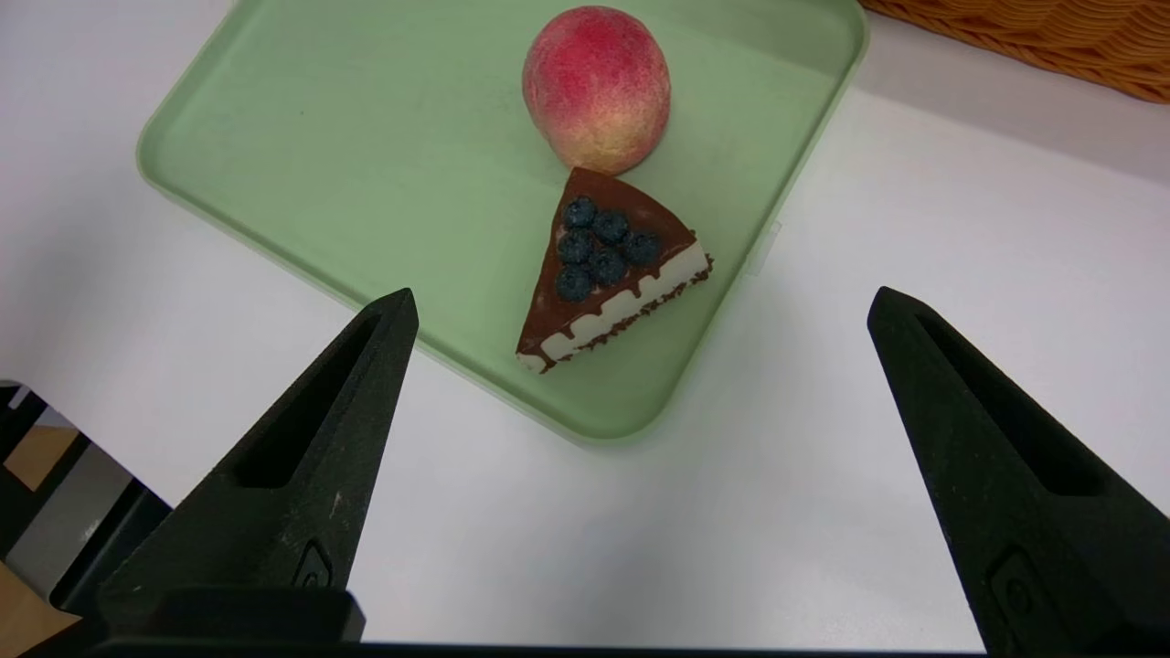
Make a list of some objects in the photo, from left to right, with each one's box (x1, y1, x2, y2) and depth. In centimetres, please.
green tray: [138, 0, 867, 440], 35.1 cm
chocolate cake slice: [516, 168, 712, 373], 24.8 cm
red peach: [523, 6, 671, 175], 25.5 cm

